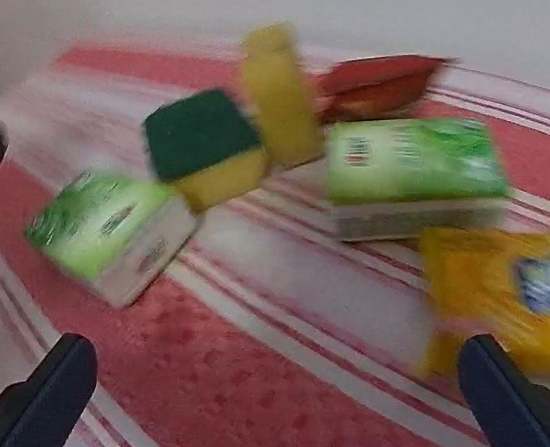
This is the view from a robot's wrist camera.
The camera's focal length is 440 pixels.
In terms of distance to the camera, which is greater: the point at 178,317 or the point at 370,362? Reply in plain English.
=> The point at 178,317 is more distant.
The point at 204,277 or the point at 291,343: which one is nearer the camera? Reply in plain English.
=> The point at 291,343 is nearer.
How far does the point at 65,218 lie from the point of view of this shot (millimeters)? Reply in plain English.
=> Approximately 197 mm.
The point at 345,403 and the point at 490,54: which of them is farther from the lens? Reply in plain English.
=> Probably the point at 490,54.
